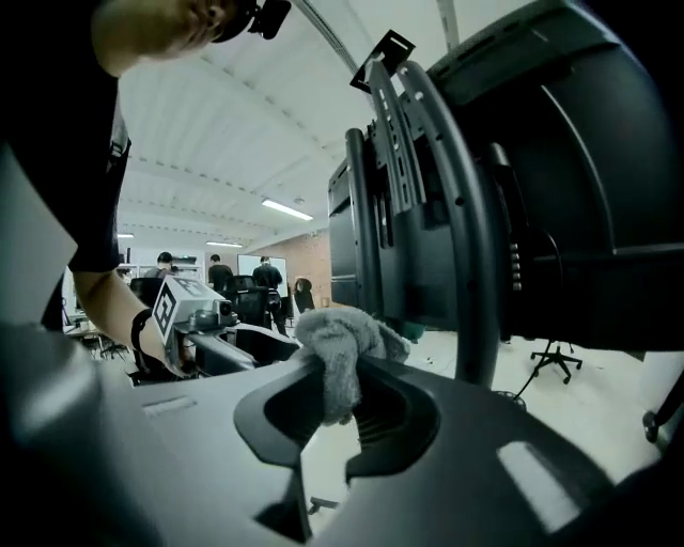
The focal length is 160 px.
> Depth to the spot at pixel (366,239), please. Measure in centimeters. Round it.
33 centimeters.
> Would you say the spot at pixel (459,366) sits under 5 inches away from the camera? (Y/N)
N.
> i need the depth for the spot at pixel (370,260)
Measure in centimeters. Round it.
32 centimeters.
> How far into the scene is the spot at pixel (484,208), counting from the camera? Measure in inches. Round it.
5 inches.
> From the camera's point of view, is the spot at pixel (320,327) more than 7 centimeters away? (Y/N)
Y.
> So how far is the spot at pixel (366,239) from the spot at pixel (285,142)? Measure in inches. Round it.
92 inches.
